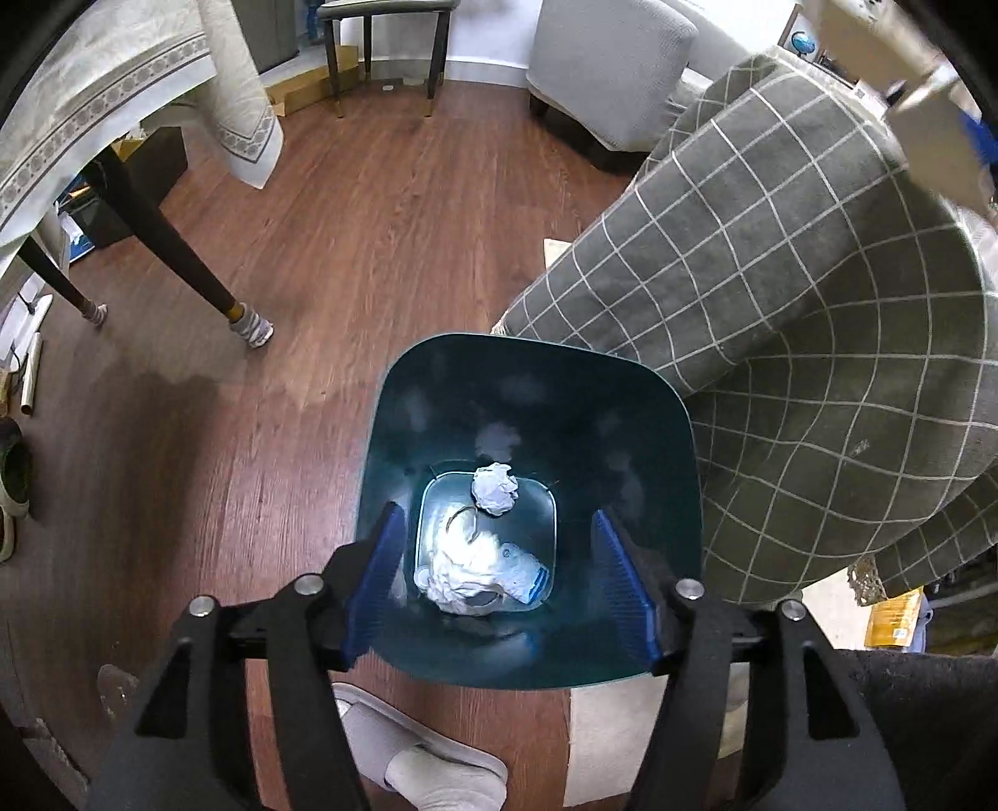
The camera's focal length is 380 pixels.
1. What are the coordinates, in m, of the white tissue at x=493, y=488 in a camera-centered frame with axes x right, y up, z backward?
(-0.003, -0.091, -0.462)
